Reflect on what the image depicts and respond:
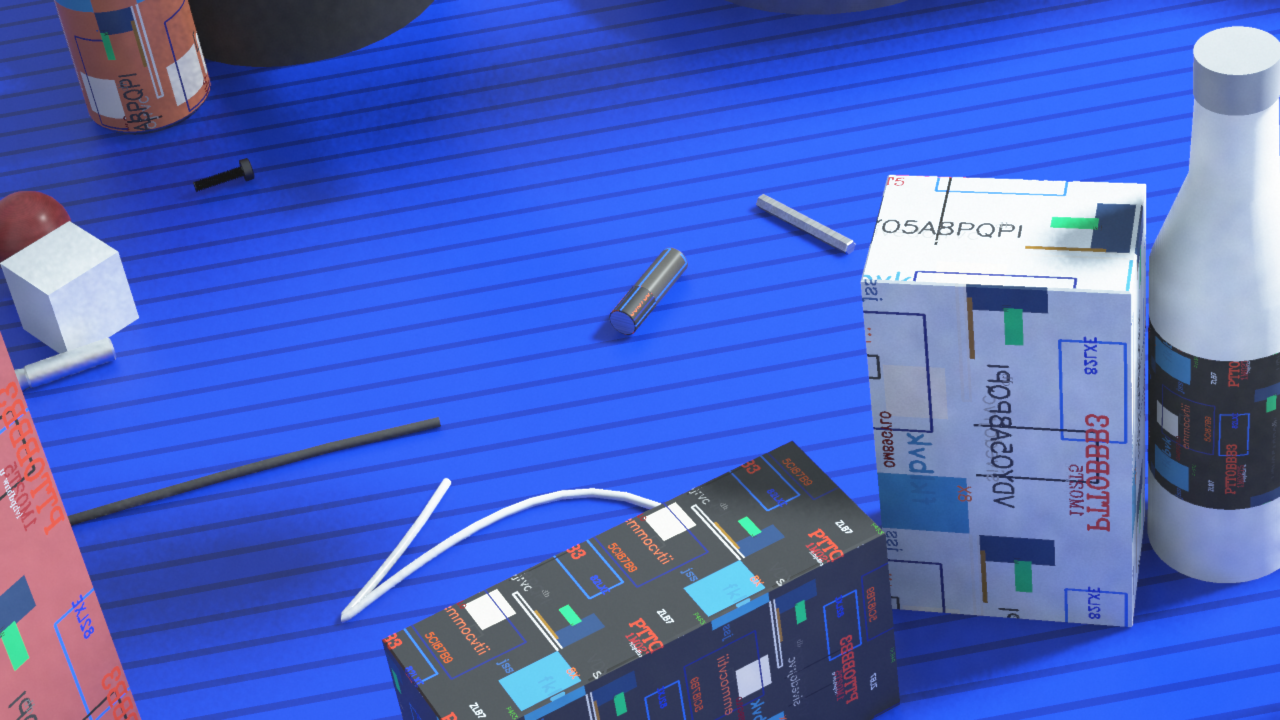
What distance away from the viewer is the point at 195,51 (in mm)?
1358

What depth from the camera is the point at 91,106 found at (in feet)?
4.465

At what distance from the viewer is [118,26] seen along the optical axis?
1316 mm

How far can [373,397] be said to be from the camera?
3.852 feet

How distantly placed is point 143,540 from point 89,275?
15.4cm

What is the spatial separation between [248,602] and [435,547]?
8.1cm

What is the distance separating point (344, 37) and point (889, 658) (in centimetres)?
56.6

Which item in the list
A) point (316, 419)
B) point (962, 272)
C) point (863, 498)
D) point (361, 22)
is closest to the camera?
point (962, 272)

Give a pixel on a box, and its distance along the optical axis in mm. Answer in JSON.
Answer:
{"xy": [1009, 394], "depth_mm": 945}

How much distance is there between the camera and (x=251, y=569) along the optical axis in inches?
43.18

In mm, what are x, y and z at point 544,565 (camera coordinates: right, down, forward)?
(-35, 75, 943)

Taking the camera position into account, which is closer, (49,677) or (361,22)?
(49,677)

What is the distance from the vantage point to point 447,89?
1.361 m

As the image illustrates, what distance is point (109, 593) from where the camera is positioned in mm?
1096

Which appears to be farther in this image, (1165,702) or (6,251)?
(6,251)

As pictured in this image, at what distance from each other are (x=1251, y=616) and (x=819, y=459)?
0.648 ft

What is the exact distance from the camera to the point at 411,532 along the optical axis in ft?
3.598

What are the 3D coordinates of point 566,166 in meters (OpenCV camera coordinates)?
(-0.037, -0.097, 1.294)
